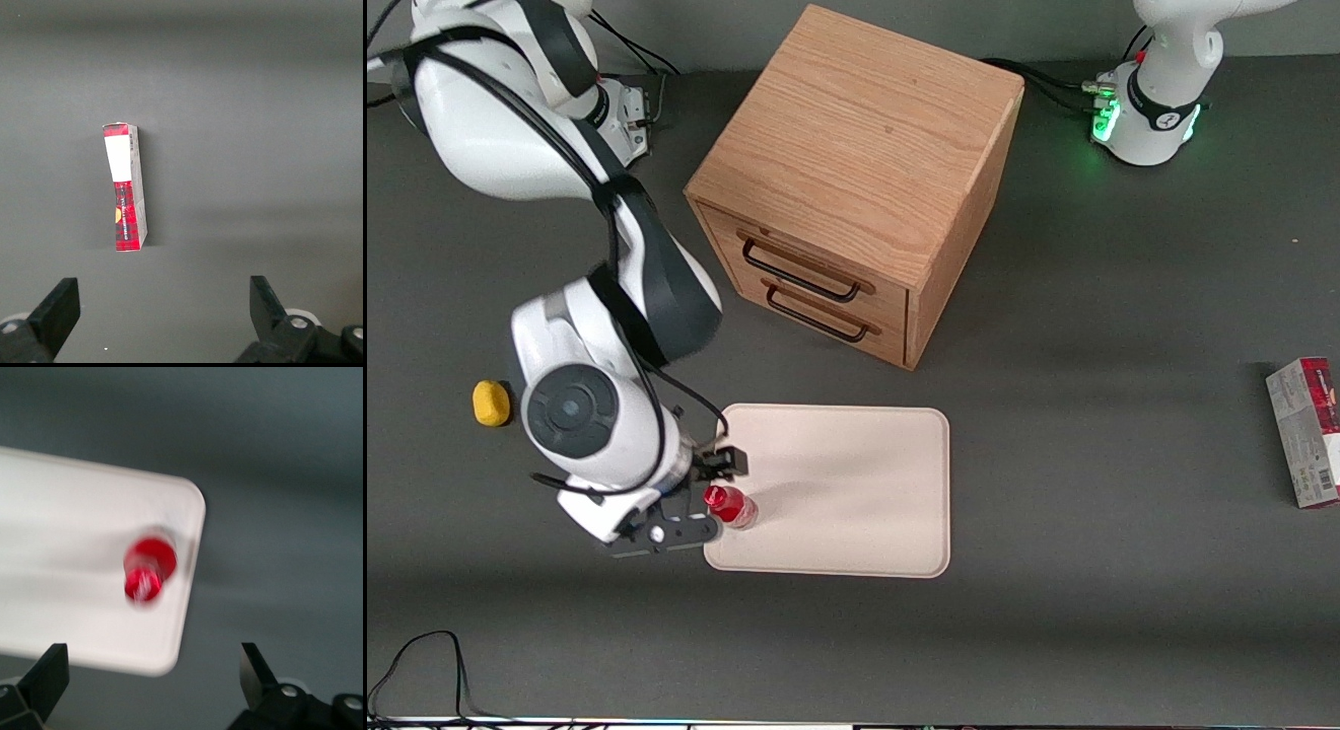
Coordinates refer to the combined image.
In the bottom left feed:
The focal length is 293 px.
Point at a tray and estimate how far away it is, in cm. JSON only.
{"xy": [38, 580], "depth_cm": 39.2}
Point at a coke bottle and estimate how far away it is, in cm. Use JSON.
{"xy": [148, 566], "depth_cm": 22.2}
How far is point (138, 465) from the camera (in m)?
0.368
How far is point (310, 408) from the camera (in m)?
0.360
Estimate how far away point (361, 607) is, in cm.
40.9
